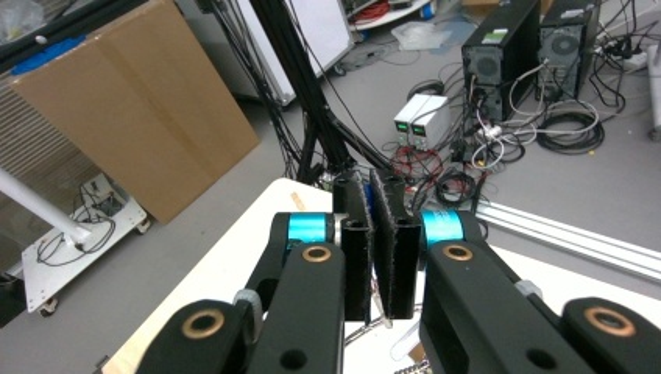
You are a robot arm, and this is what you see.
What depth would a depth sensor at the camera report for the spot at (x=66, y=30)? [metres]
Around 1.46 meters
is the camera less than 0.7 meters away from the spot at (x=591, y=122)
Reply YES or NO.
NO
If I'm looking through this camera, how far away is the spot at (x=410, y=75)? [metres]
Around 2.05 meters
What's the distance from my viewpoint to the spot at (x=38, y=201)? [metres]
Around 1.70 meters
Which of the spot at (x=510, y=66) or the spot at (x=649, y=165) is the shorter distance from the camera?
The spot at (x=649, y=165)
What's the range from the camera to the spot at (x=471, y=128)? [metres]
Around 1.48 meters
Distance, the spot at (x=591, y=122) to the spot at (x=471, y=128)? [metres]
Around 0.43 meters
